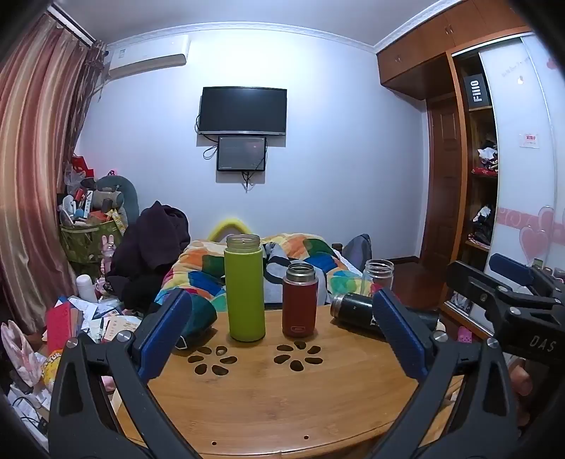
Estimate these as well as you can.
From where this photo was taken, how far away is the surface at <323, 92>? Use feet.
5.8
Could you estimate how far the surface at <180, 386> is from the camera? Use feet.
0.7
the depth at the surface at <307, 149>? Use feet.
6.1
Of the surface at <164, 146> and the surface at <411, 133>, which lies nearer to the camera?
surface at <164, 146>
